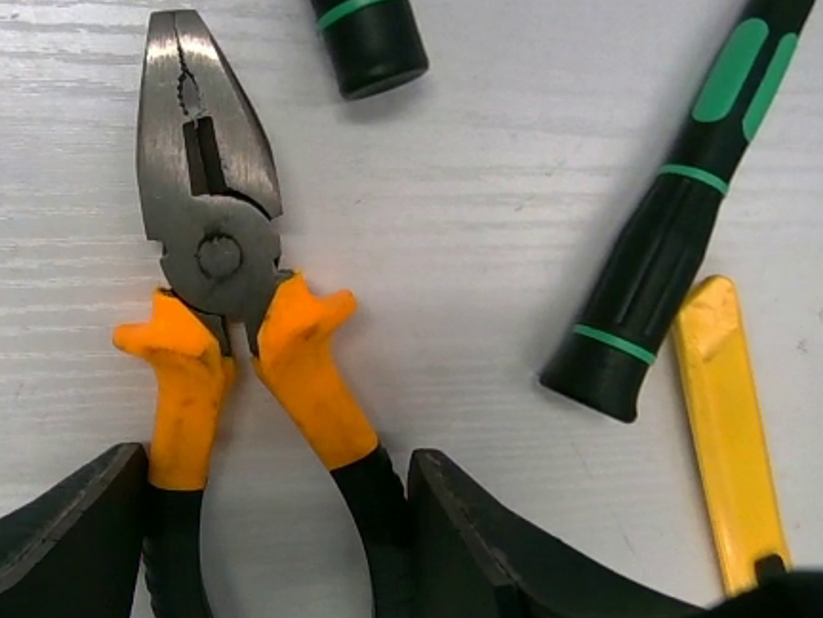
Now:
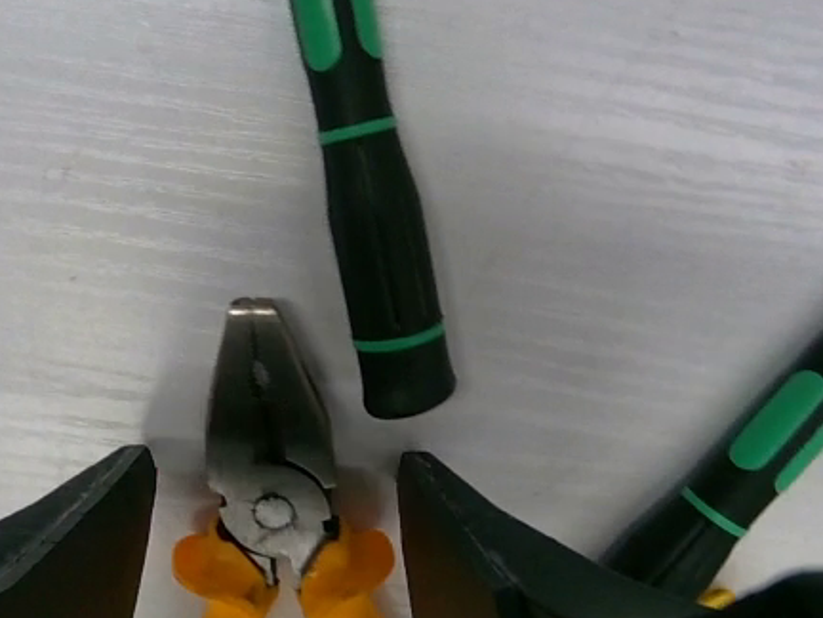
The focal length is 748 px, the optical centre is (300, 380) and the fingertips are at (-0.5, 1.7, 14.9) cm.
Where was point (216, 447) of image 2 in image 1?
[148, 184]
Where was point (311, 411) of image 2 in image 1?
[251, 125]
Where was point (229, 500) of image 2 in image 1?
[169, 248]
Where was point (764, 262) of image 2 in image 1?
out of view
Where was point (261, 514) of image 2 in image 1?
[206, 260]
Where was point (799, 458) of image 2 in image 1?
[760, 93]
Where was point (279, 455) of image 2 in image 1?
[219, 184]
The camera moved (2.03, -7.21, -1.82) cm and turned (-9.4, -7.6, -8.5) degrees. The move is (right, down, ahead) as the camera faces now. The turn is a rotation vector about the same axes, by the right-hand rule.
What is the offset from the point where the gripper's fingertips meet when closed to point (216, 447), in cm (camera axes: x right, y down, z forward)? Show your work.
Same point in image 1: (148, 184)
Lens distortion: small
Without the rotation = (148, 184) rotated by (9.4, 7.6, 8.5) degrees = (284, 36)
Disparity in y = 36 - 447 = -411 px
Pixels from centre = 36 - 380 = -344 px
Depth = (focal length * move down - pixels from centre * move ahead) / disparity = (748 * (-7.21) - (-344) * (-1.82)) / (-411) = (-5393.08 - 626.08) / (-411) = -6019.16 / (-411) = 14.6 cm
Right of the camera = (x - centre x) * depth / focal length = (216 - 300) * 14.6 / 748 = -1.6 cm
Down from the camera = (y - centre y) * depth / focal length = (447 - 380) * 14.6 / 748 = 1.3 cm
Offset = (right, down, depth) - fingertips = (-1.6, 1.3, 14.6) - (-0.5, 1.7, 14.9) = (-1.1, -0.4, -0.3) cm
Between the fingers? yes
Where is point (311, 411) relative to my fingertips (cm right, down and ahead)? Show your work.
Same point in image 1: (251, 125)
Lens distortion: small
Without the rotation = (251, 125) rotated by (9.4, 7.6, 8.5) degrees = (401, -20)
Disparity in y = -20 - 411 = -431 px
Pixels from centre = -20 - 380 = -400 px
Depth = (focal length * move down - pixels from centre * move ahead) / disparity = (748 * (-7.21) - (-400) * (-1.82)) / (-431) = (-5393.08 - 728) / (-431) = -6121.08 / (-431) = 14.2 cm
Right of the camera = (x - centre x) * depth / focal length = (311 - 300) * 14.2 / 748 = 0.2 cm
Down from the camera = (y - centre y) * depth / focal length = (411 - 380) * 14.2 / 748 = 0.6 cm
Offset = (right, down, depth) - fingertips = (0.2, 0.6, 14.2) - (-0.5, 1.7, 14.9) = (0.7, -1.1, -0.7) cm
Between the fingers? maybe
